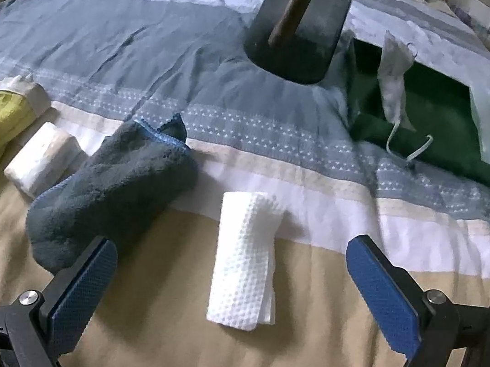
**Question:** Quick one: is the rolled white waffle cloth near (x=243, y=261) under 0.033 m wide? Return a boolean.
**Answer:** false

